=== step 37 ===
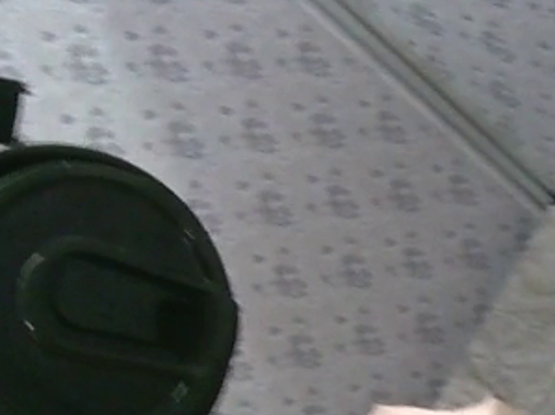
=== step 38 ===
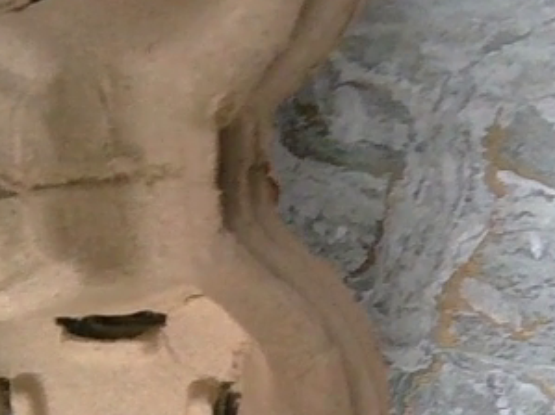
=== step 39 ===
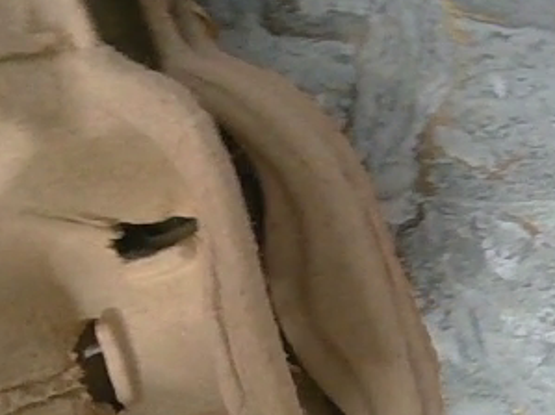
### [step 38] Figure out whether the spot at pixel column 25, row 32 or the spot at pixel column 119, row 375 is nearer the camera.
The spot at pixel column 25, row 32 is nearer.

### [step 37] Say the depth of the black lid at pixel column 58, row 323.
Roughly 16.3 cm from the viewpoint.

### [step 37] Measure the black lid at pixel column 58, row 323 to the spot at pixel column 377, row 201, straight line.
Roughly 76.1 cm in a straight line.

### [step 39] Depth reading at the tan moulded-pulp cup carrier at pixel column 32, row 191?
About 12.8 cm.

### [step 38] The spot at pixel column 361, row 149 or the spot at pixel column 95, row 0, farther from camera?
the spot at pixel column 361, row 149

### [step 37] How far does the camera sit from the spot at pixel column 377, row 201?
Its depth is about 90.3 cm.

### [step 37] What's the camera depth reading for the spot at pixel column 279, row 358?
It's roughly 85.3 cm from the lens.

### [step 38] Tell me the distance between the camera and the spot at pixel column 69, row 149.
It's roughly 9.3 cm from the lens.

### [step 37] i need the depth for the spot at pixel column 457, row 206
94.2 cm or so.

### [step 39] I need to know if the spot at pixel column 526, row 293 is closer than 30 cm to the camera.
Yes

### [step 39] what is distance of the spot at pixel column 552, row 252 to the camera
Around 14.9 cm.

